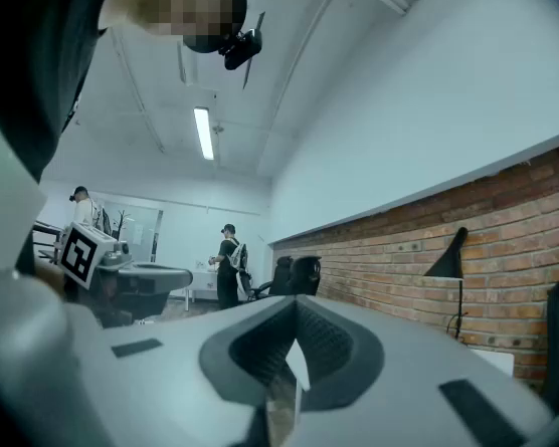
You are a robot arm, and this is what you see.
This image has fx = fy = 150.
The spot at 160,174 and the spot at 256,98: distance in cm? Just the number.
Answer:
306
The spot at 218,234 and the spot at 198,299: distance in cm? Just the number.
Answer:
149
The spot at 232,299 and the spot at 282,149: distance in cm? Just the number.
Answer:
279
